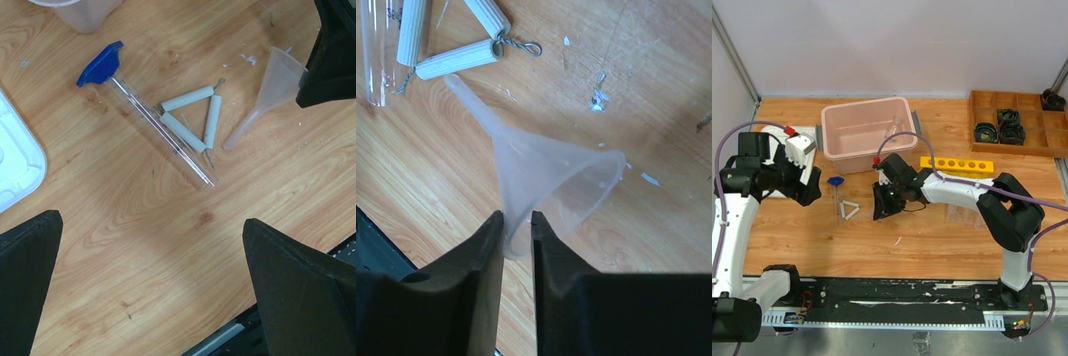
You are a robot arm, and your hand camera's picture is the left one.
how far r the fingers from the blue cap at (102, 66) 187mm
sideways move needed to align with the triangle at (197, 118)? 44mm right
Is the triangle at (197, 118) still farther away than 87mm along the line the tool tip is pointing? yes
